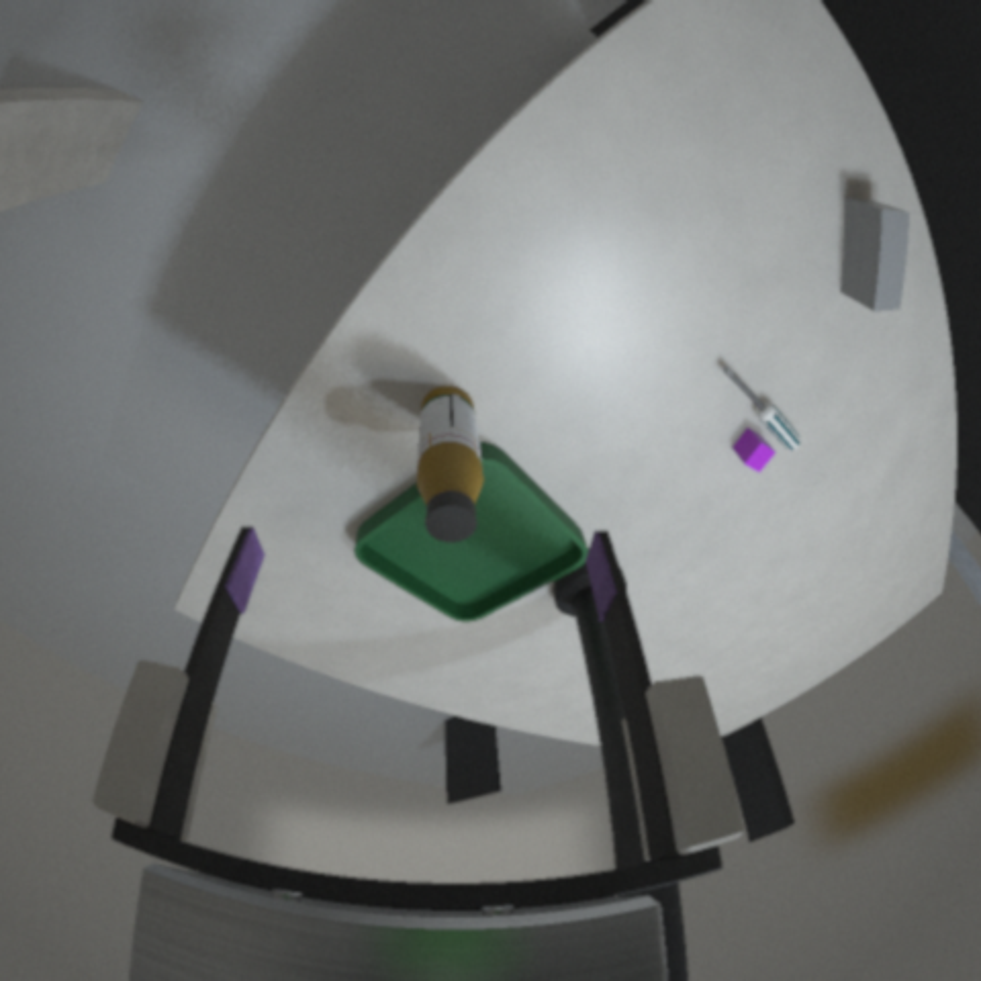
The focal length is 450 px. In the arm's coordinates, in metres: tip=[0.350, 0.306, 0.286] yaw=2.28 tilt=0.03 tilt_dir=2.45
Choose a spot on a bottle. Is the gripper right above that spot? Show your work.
Bottle: at (448, 462)
Spot straight below the gripper: (431, 307)
Offset right in the image ≈ 0.011 m
Offset up in the image ≈ -0.066 m
Image right, in the arm's axes = (cos(yaw), sin(yaw)) = (cos(2.28), sin(2.28)) = (-0.651, 0.759)
Image up, in the arm's axes = (-sin(yaw), cos(yaw)) = (-0.759, -0.651)
Move = offset right × image right + offset up × image up = 0.011 × (-0.651, 0.759) + (-0.066) × (-0.759, -0.651) = (0.043, 0.051) m
New position = tip + move = (0.350, 0.306) + (0.043, 0.051) = (0.393, 0.357) m
Distance to move = √(0.043² + 0.051²) = 0.067 m
Lined up (within 0.02 m)? 0.067 ≥ 0.02, so no
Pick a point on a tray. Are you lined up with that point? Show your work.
Tray: at (483, 561)
Spot straight below the gripper: (431, 307)
Offset right in the image ≈ 0.049 m
Offset up in the image ≈ -0.270 m
Image right, in the arm's axes = (cos(yaw), sin(yaw)) = (cos(2.28), sin(2.28)) = (-0.651, 0.759)
Image up, in the arm's axes = (-sin(yaw), cos(yaw)) = (-0.759, -0.651)
Move = offset right × image right + offset up × image up = 0.049 × (-0.651, 0.759) + (-0.270) × (-0.759, -0.651) = (0.173, 0.213) m
New position = tip + move = (0.350, 0.306) + (0.173, 0.213) = (0.523, 0.519) m
Distance to move = √(0.173² + 0.213²) = 0.274 m
Lined up (within 0.02 m)? 0.274 ≥ 0.02, so no
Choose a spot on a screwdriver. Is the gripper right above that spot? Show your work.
Screwdriver: at (767, 413)
Spot straight below the gripper: (431, 307)
Offset right in the image ≈ 0.306 m
Offset up in the image ≈ -0.069 m
Image right, in the arm's axes = (cos(yaw), sin(yaw)) = (cos(2.28), sin(2.28)) = (-0.651, 0.759)
Image up, in the arm's axes = (-sin(yaw), cos(yaw)) = (-0.759, -0.651)
Move = offset right × image right + offset up × image up = 0.306 × (-0.651, 0.759) + (-0.069) × (-0.759, -0.651) = (-0.147, 0.277) m
New position = tip + move = (0.350, 0.306) + (-0.147, 0.277) = (0.203, 0.583) m
Distance to move = √((-0.147)² + 0.277²) = 0.314 m
Lined up (within 0.02 m)? 0.314 ≥ 0.02, so no
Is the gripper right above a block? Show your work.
Block: at (753, 450)
Spot straight below the gripper: (431, 307)
Offset right in the image ≈ 0.301 m
Offset up in the image ≈ -0.107 m
Image right, in the arm's axes = (cos(yaw), sin(yaw)) = (cos(2.28), sin(2.28)) = (-0.651, 0.759)
Image up, in the arm's axes = (-sin(yaw), cos(yaw)) = (-0.759, -0.651)
Move = offset right × image right + offset up × image up = 0.301 × (-0.651, 0.759) + (-0.107) × (-0.759, -0.651) = (-0.115, 0.298) m
New position = tip + move = (0.350, 0.306) + (-0.115, 0.298) = (0.235, 0.604) m
Distance to move = √((-0.115)² + 0.298²) = 0.319 m
Lined up (within 0.02 m)? 0.319 ≥ 0.02, so no
